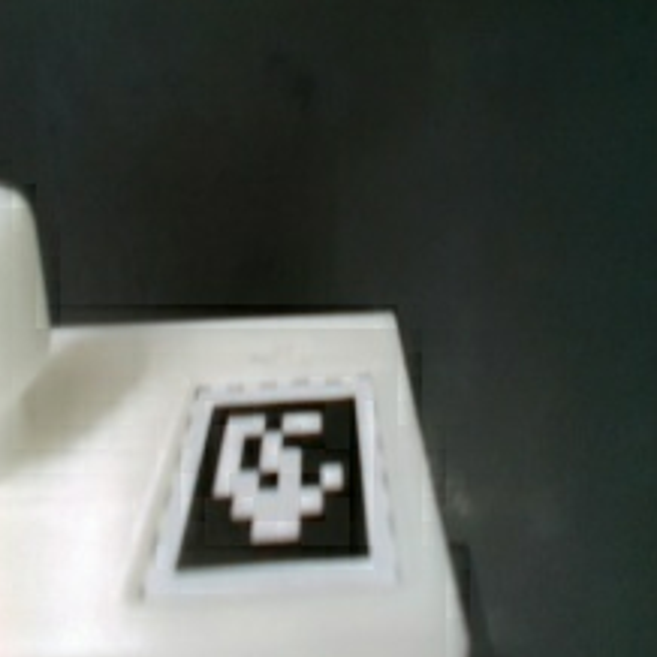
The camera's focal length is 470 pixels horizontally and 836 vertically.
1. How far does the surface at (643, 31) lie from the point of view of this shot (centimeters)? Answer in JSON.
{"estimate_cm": 12.3}
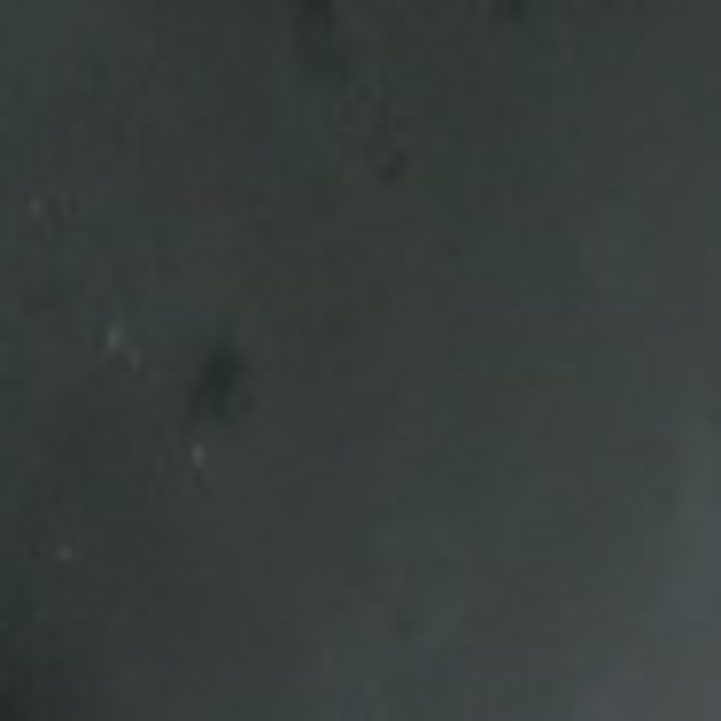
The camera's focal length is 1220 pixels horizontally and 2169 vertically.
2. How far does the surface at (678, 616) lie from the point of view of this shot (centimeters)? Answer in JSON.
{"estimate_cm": 19.3}
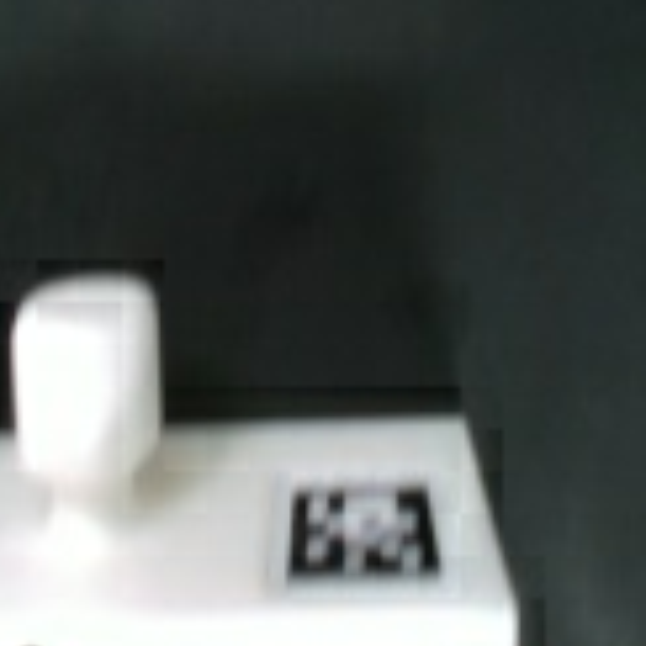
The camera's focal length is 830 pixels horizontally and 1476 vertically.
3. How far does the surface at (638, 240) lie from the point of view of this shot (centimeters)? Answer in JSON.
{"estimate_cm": 13.6}
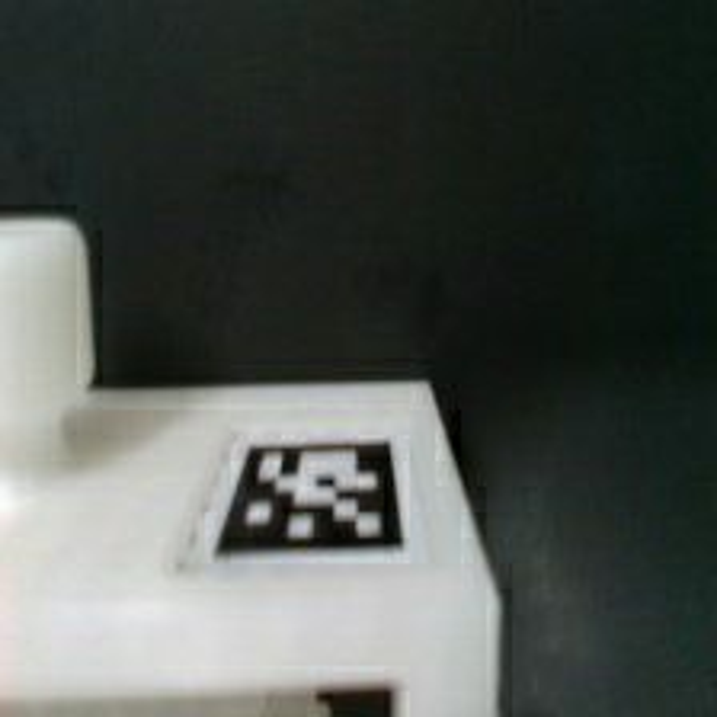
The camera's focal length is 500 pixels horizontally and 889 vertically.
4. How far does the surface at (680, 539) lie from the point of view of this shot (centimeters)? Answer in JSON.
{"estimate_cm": 9.3}
